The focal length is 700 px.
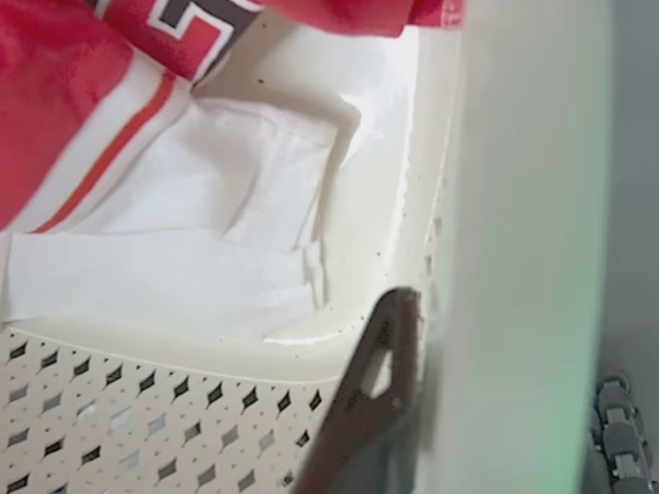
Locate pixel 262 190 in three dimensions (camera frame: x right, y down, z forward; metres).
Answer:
(-0.022, -0.019, 0.242)

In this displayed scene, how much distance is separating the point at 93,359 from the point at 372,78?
15.5 centimetres

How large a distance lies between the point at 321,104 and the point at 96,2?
7.1cm

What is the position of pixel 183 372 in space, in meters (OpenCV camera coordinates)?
(-0.056, 0.048, 0.280)

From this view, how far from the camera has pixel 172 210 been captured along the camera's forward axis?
0.802 ft

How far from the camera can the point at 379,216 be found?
240 millimetres

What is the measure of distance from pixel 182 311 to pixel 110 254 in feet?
0.109

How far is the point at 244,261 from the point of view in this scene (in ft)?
0.845

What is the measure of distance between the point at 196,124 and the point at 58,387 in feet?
0.383

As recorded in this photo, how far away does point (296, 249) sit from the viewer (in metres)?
0.252

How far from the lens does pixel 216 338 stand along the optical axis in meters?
0.279

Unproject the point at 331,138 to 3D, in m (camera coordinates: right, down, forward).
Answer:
(0.001, -0.036, 0.232)

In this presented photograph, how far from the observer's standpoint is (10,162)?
22.2cm

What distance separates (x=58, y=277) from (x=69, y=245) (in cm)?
1.8

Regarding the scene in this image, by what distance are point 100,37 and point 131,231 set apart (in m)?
0.070

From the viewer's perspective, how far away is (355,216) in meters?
0.245

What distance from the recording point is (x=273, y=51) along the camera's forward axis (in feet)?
0.746

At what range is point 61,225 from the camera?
0.246m
